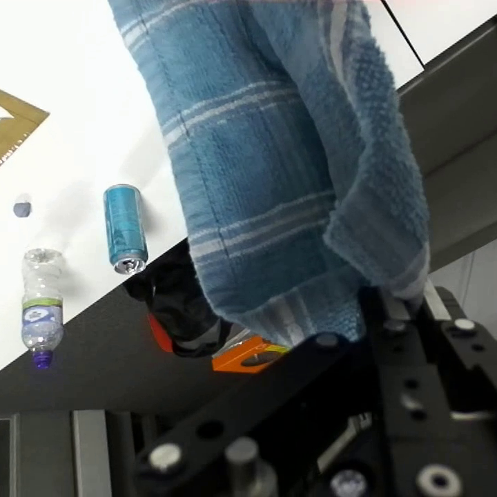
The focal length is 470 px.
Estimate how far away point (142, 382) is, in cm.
415.3
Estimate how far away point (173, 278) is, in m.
1.390
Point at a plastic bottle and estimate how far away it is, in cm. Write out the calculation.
Location: (42, 259)
Edge pixels: (42, 368), (43, 248)
Size in the image = √((43 − 42)² + (368 − 248)²) = 120 px
True size ≈ 25.2 cm
Distance = focal length × true size ÷ size in the image = 470 × 25.2 ÷ 120 = 98.7 cm
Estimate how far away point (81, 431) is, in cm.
426.7
